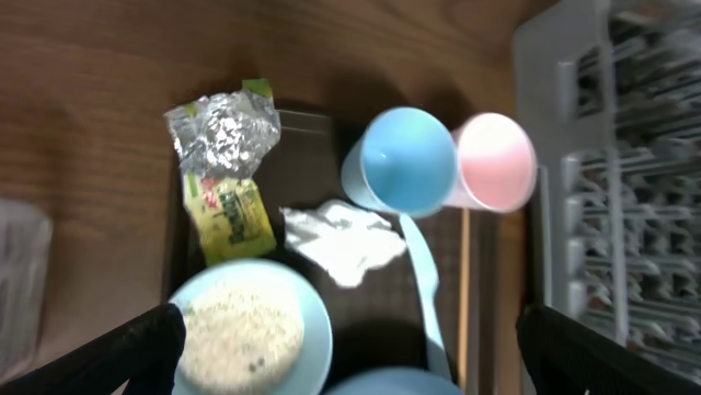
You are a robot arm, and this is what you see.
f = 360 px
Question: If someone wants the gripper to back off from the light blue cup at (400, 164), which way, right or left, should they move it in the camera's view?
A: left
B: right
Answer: A

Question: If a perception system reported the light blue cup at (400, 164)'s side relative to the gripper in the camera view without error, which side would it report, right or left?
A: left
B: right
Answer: B

